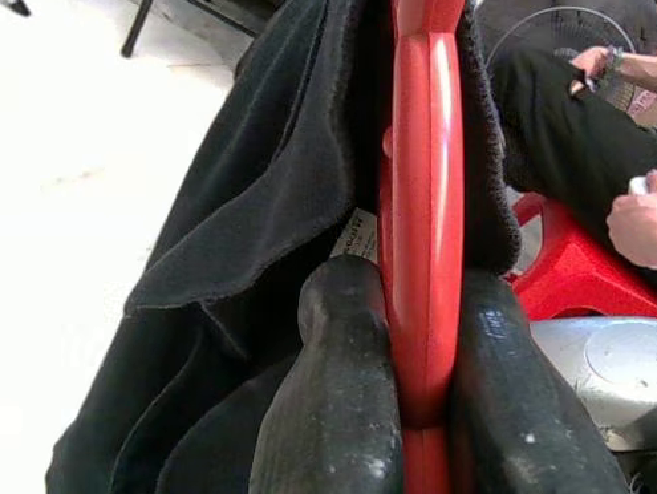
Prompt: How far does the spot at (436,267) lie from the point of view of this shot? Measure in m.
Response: 0.065 metres

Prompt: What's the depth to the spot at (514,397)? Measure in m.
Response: 0.059 metres

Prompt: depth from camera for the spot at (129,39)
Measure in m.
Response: 1.361 metres

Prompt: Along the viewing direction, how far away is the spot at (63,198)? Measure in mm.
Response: 1042 millimetres

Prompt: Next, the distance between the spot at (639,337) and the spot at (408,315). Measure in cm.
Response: 31.8 centimetres

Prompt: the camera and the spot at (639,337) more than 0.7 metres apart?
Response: no

